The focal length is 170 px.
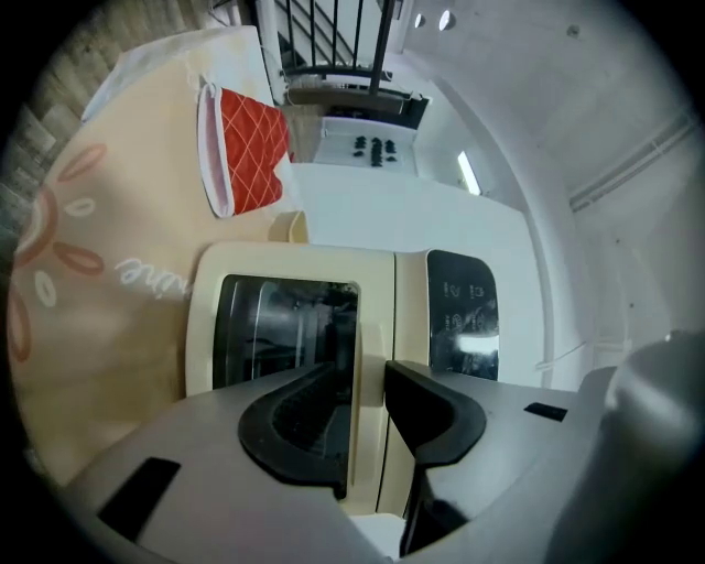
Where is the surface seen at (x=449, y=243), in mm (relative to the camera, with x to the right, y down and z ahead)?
(428, -163, 693)

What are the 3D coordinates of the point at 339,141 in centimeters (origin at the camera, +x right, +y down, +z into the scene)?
(-35.6, -306.3, 305.7)

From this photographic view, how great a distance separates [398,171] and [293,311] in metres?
3.73

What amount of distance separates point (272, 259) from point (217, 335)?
7.5 centimetres

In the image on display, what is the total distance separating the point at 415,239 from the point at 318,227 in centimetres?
41.1

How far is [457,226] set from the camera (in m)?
0.72

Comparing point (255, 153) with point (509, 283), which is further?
point (509, 283)

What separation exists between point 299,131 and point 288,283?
287.7 cm

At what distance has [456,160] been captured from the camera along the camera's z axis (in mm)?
2571

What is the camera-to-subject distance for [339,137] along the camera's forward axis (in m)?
3.10

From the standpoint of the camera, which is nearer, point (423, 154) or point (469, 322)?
point (469, 322)

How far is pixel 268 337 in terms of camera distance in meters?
0.11

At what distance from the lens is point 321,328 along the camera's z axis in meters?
0.11

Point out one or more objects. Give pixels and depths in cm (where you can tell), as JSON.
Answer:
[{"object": "mitt", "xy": [251, 149], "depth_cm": 13.4}, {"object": "dark glass door", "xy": [280, 332]}, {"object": "control panel", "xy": [463, 320], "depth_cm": 10.6}, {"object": "cream door handle", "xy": [372, 320], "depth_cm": 10.9}]

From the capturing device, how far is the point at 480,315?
0.11 meters

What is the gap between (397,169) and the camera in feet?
9.80

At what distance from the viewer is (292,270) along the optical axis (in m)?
0.11

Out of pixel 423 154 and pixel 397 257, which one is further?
pixel 423 154
